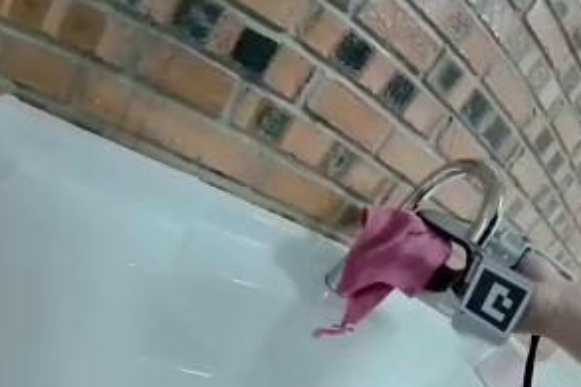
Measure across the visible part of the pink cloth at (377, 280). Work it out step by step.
True size ≈ 8.3 cm
Edges: (343, 266), (413, 295)
Size in the image = sqrt((413 - 343)^2 + (295 - 266)^2) = 76 px
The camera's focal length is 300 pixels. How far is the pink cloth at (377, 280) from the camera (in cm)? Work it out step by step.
Depth = focal length * true size / size in the image = 300 * 8.3 / 76 = 32.8 cm
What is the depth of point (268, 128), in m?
0.35
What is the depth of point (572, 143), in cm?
49.7
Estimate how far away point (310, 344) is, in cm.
39.0
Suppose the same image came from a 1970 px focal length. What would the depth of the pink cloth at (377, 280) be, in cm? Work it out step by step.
Depth = focal length * true size / size in the image = 1970 * 8.3 / 76 = 215.1 cm
